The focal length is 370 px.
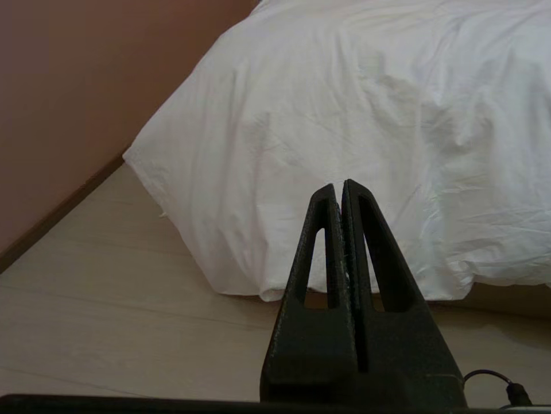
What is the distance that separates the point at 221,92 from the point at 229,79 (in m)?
0.027

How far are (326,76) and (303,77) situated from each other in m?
0.037

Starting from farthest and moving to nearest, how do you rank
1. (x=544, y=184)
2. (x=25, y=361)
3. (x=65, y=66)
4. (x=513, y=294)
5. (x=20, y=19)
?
1. (x=65, y=66)
2. (x=20, y=19)
3. (x=25, y=361)
4. (x=513, y=294)
5. (x=544, y=184)

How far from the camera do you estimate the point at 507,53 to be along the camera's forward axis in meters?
0.503

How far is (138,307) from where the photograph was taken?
971mm

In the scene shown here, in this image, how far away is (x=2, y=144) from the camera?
3.610ft

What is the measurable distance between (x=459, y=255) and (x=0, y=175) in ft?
3.912

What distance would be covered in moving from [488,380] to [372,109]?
592 mm

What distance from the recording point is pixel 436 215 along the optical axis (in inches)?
22.29

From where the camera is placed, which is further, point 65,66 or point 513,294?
point 65,66

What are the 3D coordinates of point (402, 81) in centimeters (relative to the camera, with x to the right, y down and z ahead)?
(18.8, -18.5, 53.8)

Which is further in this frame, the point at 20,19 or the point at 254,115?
the point at 20,19

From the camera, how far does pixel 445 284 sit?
0.589 metres

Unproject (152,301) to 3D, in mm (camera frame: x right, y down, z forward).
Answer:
(-311, 241, 979)

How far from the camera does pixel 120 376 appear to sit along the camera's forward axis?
32.44 inches

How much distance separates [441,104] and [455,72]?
0.171ft

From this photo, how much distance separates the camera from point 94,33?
4.530ft

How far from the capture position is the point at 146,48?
1667mm

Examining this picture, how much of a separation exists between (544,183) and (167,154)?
0.639m

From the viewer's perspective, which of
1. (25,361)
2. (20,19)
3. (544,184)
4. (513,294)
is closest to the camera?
(544,184)

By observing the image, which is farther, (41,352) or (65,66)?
(65,66)

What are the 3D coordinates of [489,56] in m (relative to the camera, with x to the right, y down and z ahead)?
(0.307, -0.216, 0.511)

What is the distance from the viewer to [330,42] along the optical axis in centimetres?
59.2
